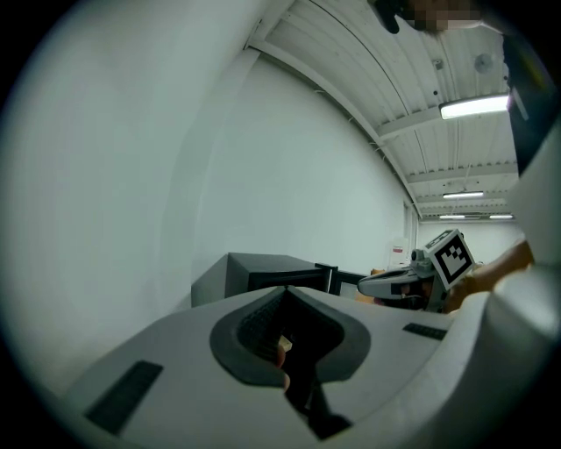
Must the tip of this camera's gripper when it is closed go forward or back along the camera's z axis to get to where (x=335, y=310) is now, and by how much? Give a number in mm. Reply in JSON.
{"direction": "back", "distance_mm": 41}

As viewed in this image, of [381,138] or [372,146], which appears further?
[372,146]

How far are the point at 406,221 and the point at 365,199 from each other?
9.646ft

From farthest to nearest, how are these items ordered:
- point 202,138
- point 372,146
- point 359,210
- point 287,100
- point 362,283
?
point 372,146 → point 359,210 → point 287,100 → point 202,138 → point 362,283

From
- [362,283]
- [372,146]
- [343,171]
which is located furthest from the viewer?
[372,146]

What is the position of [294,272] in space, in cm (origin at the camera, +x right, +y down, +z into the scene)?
(4.3, 17.9, 45.4)

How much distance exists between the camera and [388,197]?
199.3 cm

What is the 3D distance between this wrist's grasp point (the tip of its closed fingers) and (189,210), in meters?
0.593

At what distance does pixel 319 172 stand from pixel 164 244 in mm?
1113

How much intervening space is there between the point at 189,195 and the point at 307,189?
74.9 cm

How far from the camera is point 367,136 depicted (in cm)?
162.6

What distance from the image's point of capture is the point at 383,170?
6.317ft

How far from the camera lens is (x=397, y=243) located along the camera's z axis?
1901mm

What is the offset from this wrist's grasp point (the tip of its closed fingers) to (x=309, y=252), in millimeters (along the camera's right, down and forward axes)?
(193, 171, 851)

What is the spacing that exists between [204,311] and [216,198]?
66.6 cm

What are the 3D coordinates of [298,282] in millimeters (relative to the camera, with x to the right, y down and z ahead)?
(60, 233, 480)

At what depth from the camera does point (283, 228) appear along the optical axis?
0.844m

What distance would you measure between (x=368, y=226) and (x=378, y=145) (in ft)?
4.410

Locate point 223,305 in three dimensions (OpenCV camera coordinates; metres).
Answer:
(-0.038, 0.054, 0.072)

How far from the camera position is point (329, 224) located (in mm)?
1077

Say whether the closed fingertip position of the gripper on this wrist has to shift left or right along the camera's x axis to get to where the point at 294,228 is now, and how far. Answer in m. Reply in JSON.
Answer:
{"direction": "right", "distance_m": 0.074}

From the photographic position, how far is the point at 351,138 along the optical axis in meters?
1.377

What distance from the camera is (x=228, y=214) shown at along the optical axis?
2.189ft

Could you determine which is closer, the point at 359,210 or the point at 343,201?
the point at 343,201

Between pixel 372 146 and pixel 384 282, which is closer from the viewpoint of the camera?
pixel 384 282

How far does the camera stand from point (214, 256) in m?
0.624

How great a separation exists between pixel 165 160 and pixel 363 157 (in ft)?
6.520
